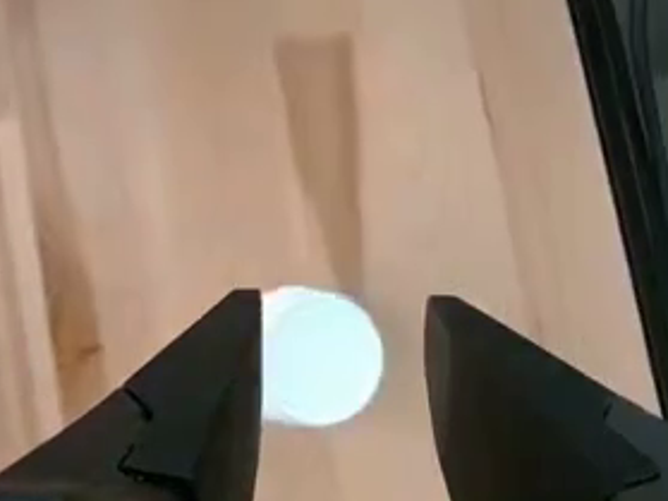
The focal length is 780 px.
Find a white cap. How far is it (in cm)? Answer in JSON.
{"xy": [314, 358], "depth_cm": 22.2}
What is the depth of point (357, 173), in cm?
30.9
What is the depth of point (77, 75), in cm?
28.6
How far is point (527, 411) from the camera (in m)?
0.073
